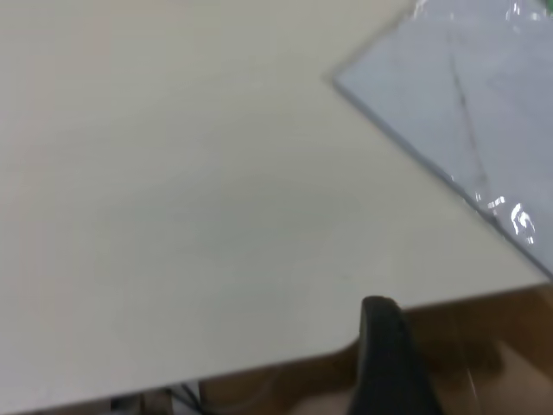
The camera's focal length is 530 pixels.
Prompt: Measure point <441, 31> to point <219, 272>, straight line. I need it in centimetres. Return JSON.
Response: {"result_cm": 34.4}

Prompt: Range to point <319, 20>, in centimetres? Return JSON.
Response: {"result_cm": 57.7}

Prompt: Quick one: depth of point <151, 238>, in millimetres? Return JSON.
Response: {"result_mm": 489}

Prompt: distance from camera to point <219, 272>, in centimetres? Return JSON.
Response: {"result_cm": 47.6}

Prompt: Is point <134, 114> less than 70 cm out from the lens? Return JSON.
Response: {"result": true}

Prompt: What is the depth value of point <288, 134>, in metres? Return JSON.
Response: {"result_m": 0.528}

